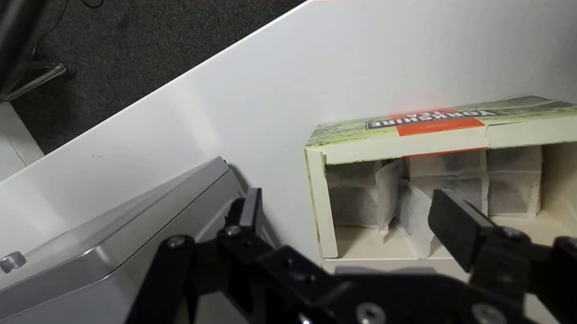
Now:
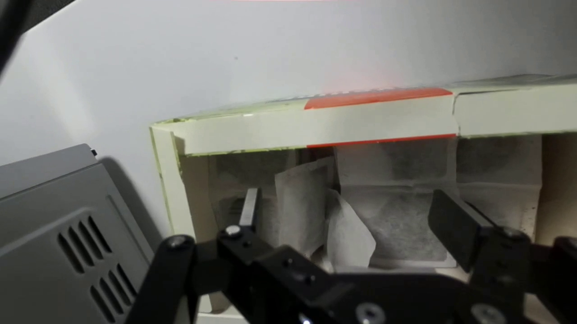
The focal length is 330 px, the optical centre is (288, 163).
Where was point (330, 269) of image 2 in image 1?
[402, 232]
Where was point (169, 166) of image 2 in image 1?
[317, 170]
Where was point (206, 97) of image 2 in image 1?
[307, 120]
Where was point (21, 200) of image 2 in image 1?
[206, 196]
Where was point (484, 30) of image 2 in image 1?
[502, 68]
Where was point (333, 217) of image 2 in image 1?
[405, 197]
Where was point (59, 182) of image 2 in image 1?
[217, 183]
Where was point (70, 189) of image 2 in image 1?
[222, 187]
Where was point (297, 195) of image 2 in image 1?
[383, 184]
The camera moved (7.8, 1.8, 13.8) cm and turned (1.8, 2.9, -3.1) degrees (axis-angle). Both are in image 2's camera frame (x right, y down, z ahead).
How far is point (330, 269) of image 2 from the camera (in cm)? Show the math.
Match in image 1: (402, 232)
Lens distortion: small
With the camera's turn undone = (402, 232) rotated by (-1.8, -2.9, 3.1) degrees = (380, 247)
Parallax in x = 380 − 330 = 50 px
Pixels from centre = 380 − 288 = 92 px
Depth = (focal length × move right − pixels from centre × move ahead) ÷ parallax = (330 × 7.8 − 92 × 13.8) ÷ 50 = (2574 − 1269.6) ÷ 50 = 1304.4 ÷ 50 = 26.1 cm
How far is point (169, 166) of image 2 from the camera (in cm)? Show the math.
Match in image 1: (317, 170)
Lens distortion: small
With the camera's turn undone = (317, 170) rotated by (-1.8, -2.9, 3.1) degrees = (300, 181)
Parallax in x = 300 − 169 = 131 px
Pixels from centre = 300 − 288 = 12 px
Depth = (focal length × move right − pixels from centre × move ahead) ÷ parallax = (330 × 7.8 − 12 × 13.8) ÷ 131 = (2574 − 165.6) ÷ 131 = 2408.4 ÷ 131 = 18.4 cm
